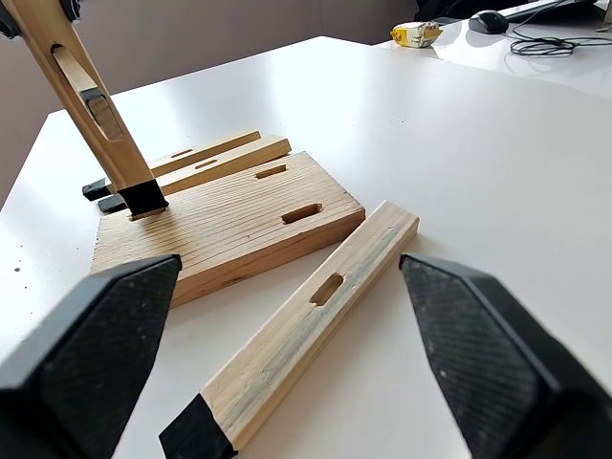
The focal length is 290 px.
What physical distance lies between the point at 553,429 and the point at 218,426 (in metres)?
0.15

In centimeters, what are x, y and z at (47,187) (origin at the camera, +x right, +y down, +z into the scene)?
(-36.4, -8.5, 42.3)

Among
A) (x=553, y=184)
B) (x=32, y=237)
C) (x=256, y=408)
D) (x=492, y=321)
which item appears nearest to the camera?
(x=492, y=321)

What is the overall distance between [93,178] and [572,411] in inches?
20.58

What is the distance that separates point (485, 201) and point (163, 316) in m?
0.29

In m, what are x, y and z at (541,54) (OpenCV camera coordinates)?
(0.449, -0.352, 0.525)

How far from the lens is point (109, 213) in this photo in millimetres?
321

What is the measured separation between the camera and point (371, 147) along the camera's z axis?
0.37 meters

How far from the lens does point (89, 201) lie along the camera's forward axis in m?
0.35

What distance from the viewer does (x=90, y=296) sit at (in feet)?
0.22

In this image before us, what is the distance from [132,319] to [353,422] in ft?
0.44

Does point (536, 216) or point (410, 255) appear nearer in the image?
point (410, 255)

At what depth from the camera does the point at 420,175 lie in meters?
0.31

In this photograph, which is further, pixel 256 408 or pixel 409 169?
pixel 409 169

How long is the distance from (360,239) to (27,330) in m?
0.28

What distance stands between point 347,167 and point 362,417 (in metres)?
0.27

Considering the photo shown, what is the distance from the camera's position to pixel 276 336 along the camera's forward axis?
0.593 ft

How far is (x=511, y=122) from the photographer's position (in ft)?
1.19

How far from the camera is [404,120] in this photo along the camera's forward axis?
412 mm

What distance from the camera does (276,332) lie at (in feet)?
0.60

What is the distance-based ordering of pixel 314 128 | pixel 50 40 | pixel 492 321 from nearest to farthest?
pixel 492 321 < pixel 50 40 < pixel 314 128

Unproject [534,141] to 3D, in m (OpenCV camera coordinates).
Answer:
(0.268, -0.118, 0.327)

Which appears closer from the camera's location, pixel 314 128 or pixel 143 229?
pixel 143 229
